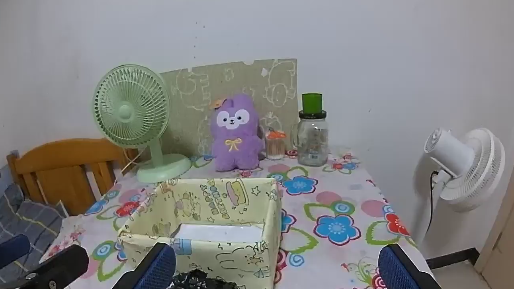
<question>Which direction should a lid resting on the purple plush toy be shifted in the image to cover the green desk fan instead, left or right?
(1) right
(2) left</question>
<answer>2</answer>
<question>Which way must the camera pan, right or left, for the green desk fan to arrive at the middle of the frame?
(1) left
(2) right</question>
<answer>1</answer>
